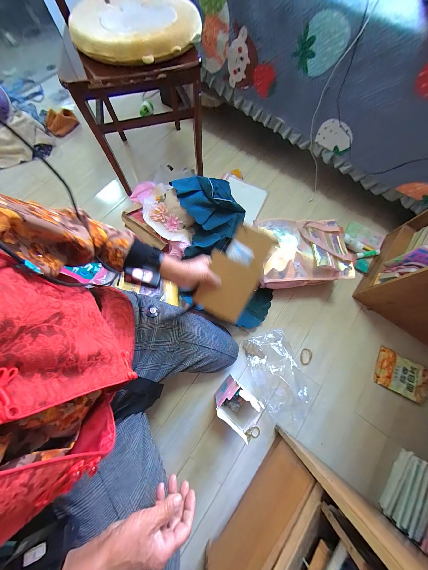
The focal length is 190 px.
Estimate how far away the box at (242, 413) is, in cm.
57.7
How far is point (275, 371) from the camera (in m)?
0.635
